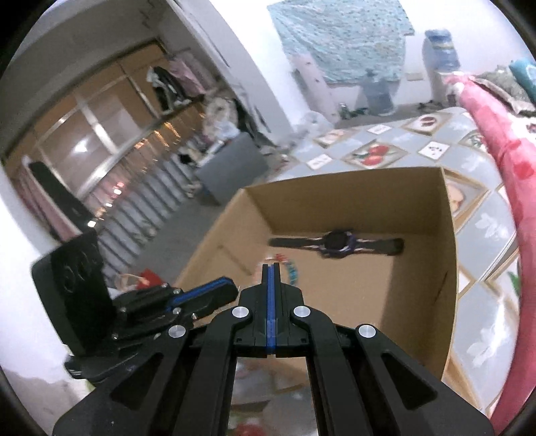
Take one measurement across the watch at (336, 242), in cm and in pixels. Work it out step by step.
Real size ≈ 4.2 cm
Endpoints: (336, 230), (336, 258)
Size in pixels = 258 - 230 = 28 px
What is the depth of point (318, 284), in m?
0.272
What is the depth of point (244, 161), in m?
1.672
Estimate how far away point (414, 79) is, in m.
1.213
